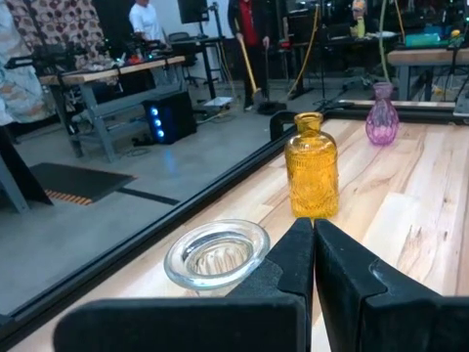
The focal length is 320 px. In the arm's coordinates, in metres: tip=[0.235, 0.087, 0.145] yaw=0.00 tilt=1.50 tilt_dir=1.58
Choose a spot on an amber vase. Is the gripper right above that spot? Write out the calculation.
Amber vase: at (311, 147)
Where the gripper would land: below the image
Offset right in the image ≈ 0.016 m
Offset up in the image ≈ 0.258 m
Image right, in the arm's axes = (cos(yaw), sin(yaw)) = (cos(0.00), sin(0.00)) = (1.000, 0.000)
Image up, in the arm's axes = (-sin(yaw), cos(yaw)) = (0.000, 1.000)
Move = offset right × image right + offset up × image up = 0.016 × (1.000, 0.000) + 0.258 × (0.000, 1.000) = (0.016, 0.258) m
New position = tip + move = (0.235, 0.087) + (0.016, 0.258) = (0.251, 0.345) m
Length of the move = √(0.016² + 0.258²) = 0.258 m
Lined up (within 0.02 m)? 0.258 ≥ 0.02, so no
